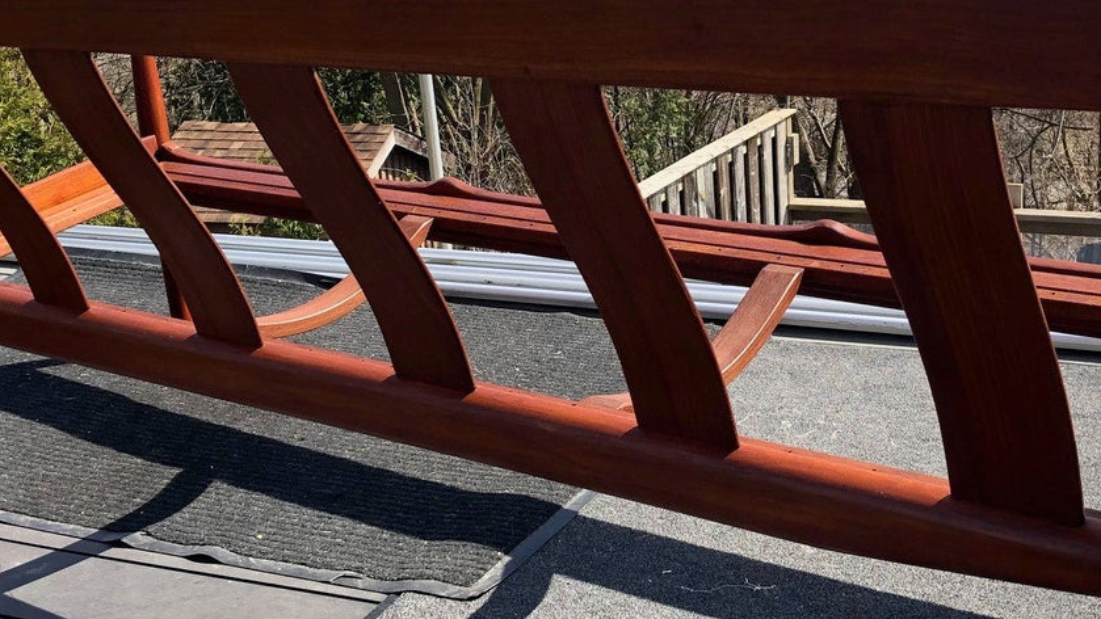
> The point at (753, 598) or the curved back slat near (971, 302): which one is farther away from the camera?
The point at (753, 598) is further.
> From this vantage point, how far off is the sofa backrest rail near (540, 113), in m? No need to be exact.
It's roughly 2.01 m from the lens.
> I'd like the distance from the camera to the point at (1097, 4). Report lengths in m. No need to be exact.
The point at (1097, 4) sits about 1.66 m away.
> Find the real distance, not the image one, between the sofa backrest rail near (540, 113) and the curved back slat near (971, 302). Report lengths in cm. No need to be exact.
It comes to 44 cm.
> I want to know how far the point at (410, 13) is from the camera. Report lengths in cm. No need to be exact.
Estimated at 202 cm.
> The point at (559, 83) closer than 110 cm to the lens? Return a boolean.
False
